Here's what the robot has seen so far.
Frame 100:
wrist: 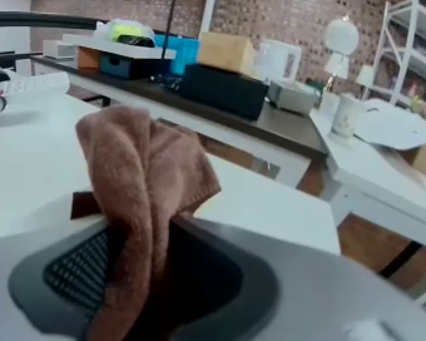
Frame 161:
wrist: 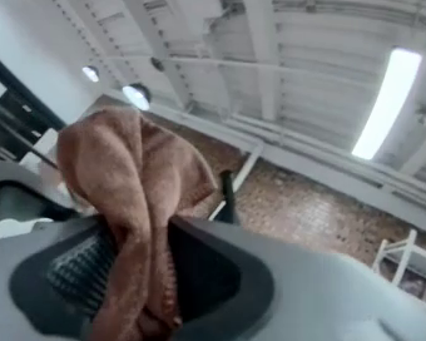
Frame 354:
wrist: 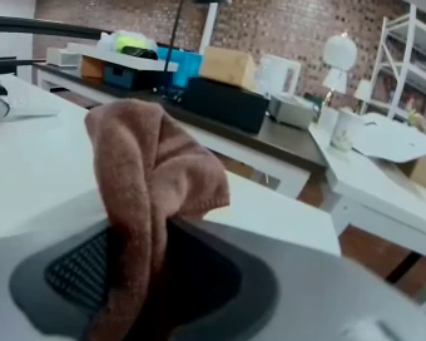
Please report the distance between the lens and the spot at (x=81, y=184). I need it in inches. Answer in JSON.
{"result_in": 5}
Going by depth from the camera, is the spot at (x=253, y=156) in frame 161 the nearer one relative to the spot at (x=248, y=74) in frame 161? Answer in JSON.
{"result": false}
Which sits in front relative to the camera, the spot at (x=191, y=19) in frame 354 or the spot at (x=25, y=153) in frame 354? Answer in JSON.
{"result": "spot at (x=25, y=153) in frame 354"}
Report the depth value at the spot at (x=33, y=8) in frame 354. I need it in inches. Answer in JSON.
{"result_in": 92}
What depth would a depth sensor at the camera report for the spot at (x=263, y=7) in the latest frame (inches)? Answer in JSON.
{"result_in": 73}
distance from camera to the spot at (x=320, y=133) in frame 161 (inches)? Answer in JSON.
{"result_in": 110}
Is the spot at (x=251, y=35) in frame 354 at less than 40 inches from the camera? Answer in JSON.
{"result": false}
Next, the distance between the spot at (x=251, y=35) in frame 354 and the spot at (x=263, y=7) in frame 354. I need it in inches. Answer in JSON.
{"result_in": 16}
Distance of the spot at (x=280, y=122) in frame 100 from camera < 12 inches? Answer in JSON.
{"result": false}
